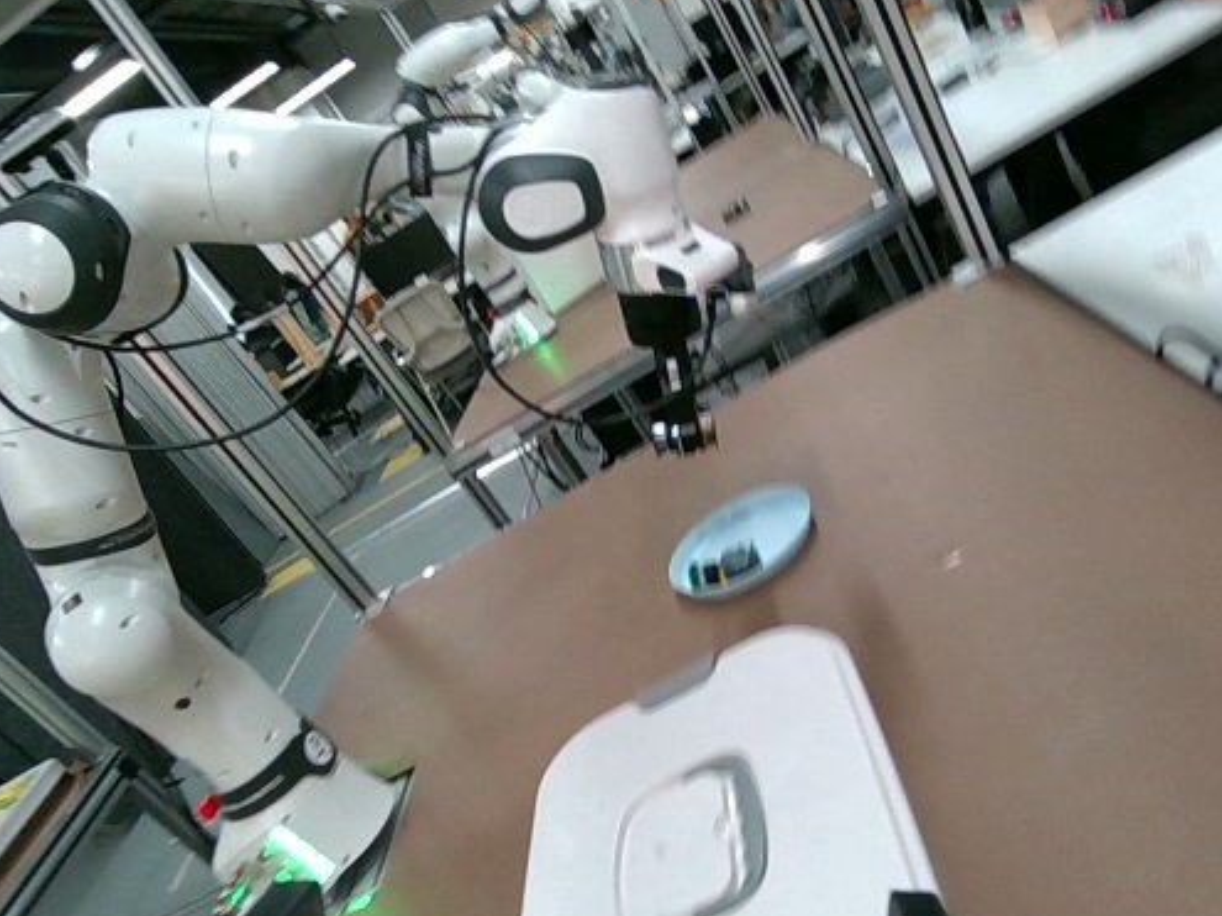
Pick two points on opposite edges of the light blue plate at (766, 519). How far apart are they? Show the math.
Physical size ~ 18.4 cm
Opposite edges: (670, 580), (811, 510)
Apparent size = sqrt((811 - 670)**2 + (580 - 510)**2) = 157 px
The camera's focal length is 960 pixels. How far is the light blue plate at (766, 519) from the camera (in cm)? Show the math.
Depth = focal length * physical size / apparent size = 960 * 18.4 / 157 = 112.5 cm
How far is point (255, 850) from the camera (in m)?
0.97
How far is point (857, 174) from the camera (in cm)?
230.7
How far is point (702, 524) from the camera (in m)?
1.19
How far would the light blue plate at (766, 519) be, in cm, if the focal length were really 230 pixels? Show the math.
Depth = focal length * physical size / apparent size = 230 * 18.4 / 157 = 27.0 cm
